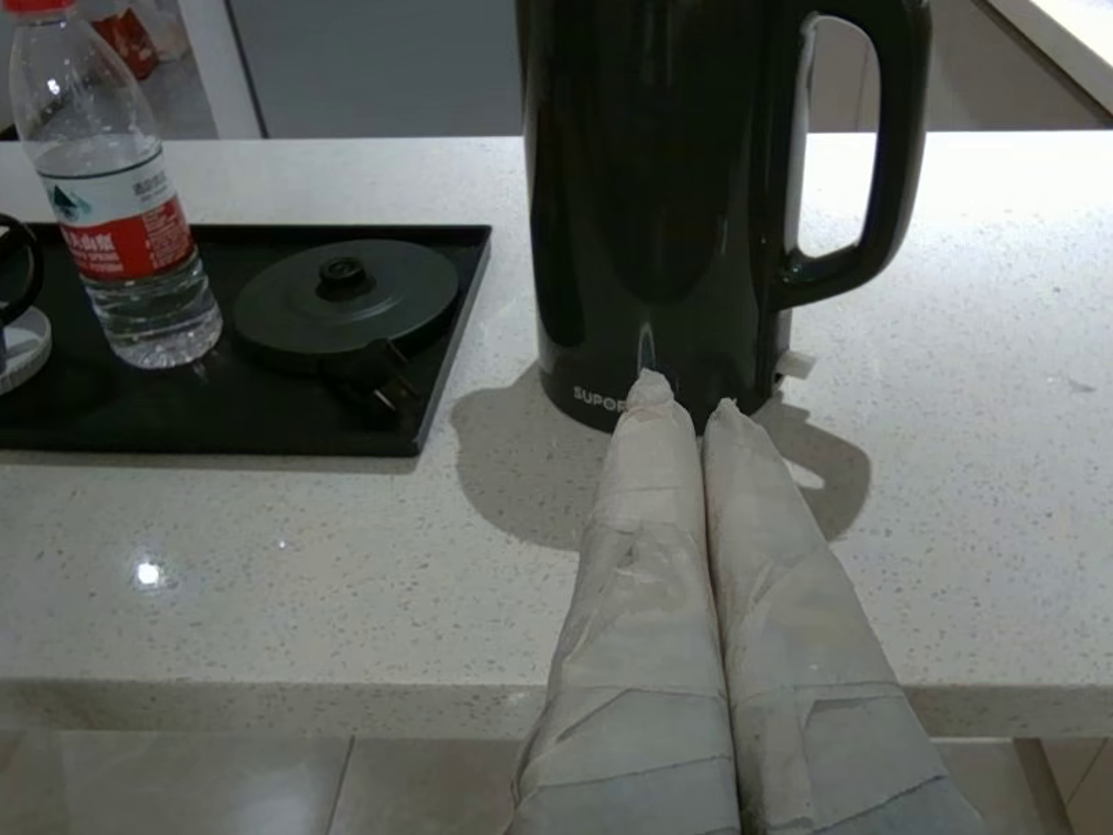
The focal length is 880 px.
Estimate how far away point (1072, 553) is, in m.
0.400
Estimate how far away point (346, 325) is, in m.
0.519
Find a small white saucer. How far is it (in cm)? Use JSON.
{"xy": [26, 335], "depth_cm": 52.0}
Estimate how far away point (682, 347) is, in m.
0.428
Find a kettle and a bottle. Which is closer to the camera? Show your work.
Kettle: pixel (663, 80), depth ≈ 35.0 cm
Bottle: pixel (87, 128), depth ≈ 43.1 cm
Comparison: 35.0 < 43.1
Closer: kettle
